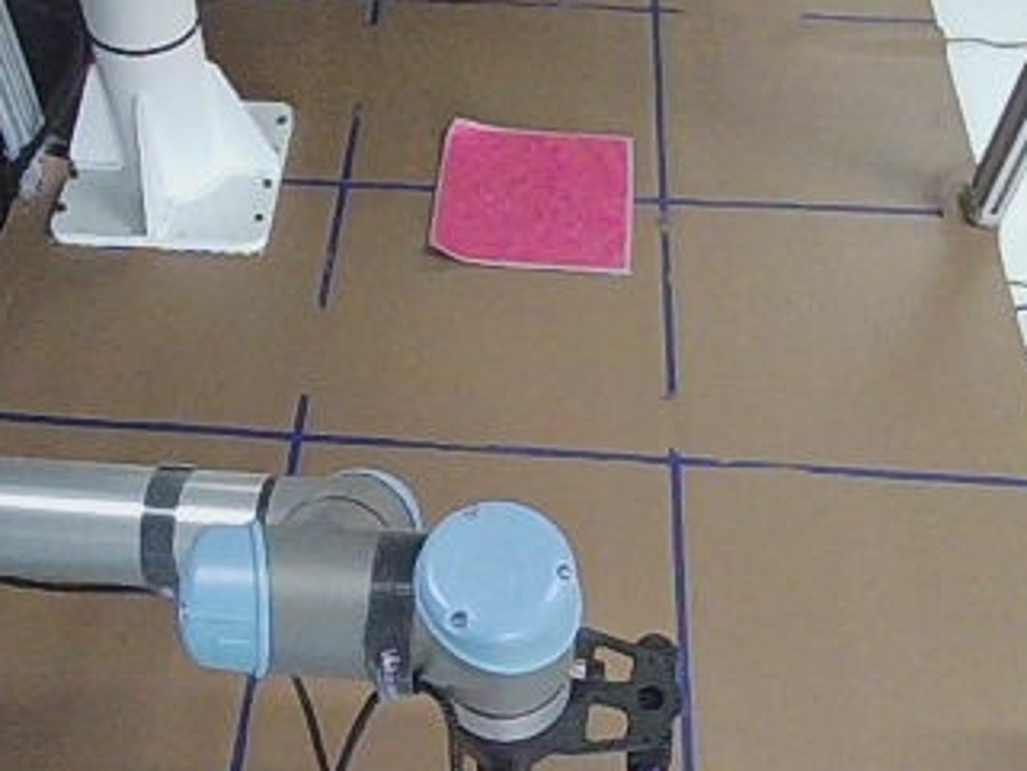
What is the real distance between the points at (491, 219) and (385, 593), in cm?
96.9
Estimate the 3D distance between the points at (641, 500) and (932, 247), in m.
0.526
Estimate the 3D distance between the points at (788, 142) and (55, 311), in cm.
93.5
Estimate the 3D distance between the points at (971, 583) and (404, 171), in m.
0.827
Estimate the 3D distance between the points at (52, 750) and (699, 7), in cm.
133.0
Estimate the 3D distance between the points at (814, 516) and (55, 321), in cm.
85.8
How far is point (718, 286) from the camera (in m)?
1.380
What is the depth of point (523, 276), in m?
1.386
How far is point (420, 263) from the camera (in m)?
1.400
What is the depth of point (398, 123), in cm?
154.7
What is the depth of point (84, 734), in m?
1.059
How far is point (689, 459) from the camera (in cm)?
123.9
